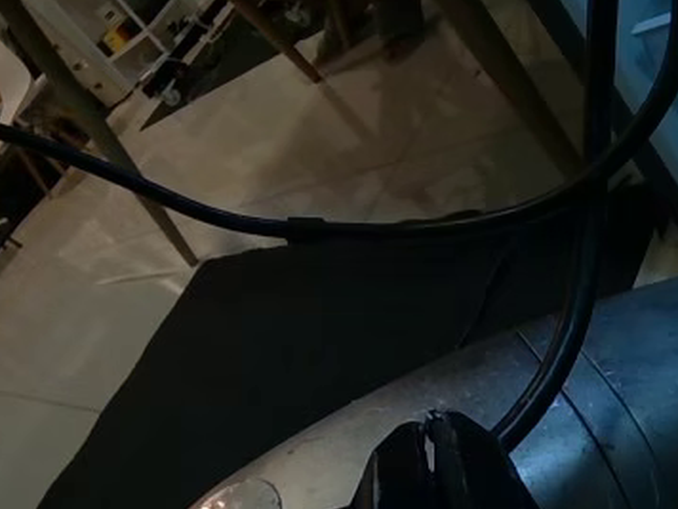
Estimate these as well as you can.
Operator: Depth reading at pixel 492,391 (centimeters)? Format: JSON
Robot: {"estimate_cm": 22.1}
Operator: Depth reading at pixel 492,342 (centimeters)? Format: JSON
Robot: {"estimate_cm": 24.3}
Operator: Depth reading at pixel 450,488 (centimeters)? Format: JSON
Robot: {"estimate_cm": 8.2}
